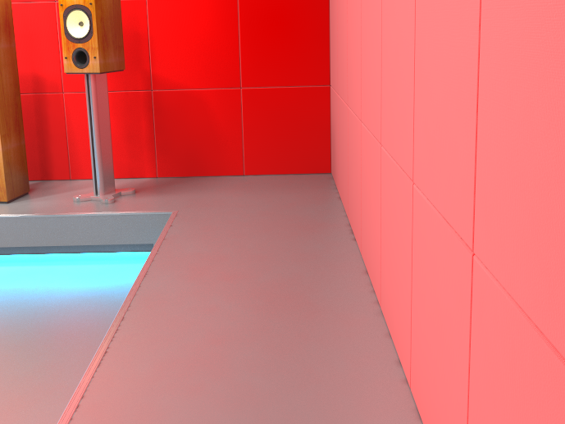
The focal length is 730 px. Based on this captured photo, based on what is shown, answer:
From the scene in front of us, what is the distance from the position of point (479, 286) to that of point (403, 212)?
25.8 inches

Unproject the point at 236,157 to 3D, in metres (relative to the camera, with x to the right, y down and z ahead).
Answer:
(-0.26, -0.31, 4.13)

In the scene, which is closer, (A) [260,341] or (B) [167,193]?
(A) [260,341]

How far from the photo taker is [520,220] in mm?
902

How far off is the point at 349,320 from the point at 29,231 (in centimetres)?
189

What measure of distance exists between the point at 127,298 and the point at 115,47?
164cm

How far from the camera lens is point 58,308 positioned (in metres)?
2.94

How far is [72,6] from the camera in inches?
133

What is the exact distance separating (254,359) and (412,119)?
0.76 metres

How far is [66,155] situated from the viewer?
412cm

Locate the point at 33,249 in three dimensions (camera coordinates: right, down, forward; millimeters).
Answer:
(-1253, 189, 3643)

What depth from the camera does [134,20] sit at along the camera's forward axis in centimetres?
393

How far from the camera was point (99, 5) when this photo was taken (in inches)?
133

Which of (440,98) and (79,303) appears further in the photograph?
(79,303)

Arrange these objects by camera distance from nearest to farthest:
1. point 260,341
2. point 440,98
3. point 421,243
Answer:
point 440,98
point 421,243
point 260,341

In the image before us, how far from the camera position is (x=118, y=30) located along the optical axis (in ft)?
11.6

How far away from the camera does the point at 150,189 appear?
12.7ft

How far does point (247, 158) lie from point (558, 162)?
3.40 metres

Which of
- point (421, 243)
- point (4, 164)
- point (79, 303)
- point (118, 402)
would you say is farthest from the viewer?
point (4, 164)

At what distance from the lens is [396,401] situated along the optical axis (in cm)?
170

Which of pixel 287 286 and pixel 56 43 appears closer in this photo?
pixel 287 286

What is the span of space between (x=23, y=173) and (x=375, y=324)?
238cm

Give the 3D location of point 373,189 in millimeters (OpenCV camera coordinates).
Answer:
(287, -71, 2301)
